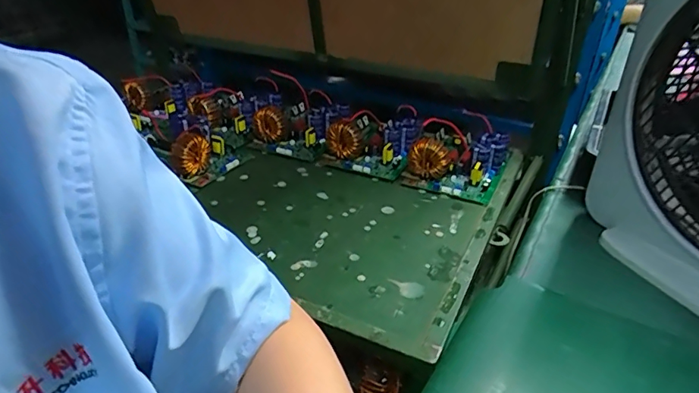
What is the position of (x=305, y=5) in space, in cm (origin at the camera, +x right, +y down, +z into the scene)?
(-7.6, -33.4, 83.9)

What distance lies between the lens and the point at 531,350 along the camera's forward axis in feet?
1.533

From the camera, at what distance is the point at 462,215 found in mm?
670

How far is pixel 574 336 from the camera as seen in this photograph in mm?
483

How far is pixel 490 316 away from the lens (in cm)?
50.1

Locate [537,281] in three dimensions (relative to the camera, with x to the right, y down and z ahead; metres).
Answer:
(0.215, 0.097, 0.548)

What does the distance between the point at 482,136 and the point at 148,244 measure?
2.008ft

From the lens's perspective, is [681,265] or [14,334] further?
[681,265]

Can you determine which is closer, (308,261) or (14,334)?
(14,334)

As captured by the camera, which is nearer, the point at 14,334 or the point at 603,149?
the point at 14,334

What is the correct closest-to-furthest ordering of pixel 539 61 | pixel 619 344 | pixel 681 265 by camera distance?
pixel 619 344 < pixel 681 265 < pixel 539 61

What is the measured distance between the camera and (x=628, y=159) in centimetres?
57.7

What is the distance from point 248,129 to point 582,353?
0.644m

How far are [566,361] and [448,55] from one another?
0.561m

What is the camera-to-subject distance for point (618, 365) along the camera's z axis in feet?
1.492

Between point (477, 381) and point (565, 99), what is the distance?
54.1 cm

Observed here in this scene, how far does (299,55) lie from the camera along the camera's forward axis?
910 millimetres

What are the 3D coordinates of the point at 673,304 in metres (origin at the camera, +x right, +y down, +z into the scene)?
(0.357, 0.119, 0.529)

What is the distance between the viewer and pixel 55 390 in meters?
0.219

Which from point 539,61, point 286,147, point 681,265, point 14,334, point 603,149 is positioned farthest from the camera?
point 286,147

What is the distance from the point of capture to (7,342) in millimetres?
201

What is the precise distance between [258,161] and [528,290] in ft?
1.519

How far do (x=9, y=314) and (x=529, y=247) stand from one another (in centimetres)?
54.2
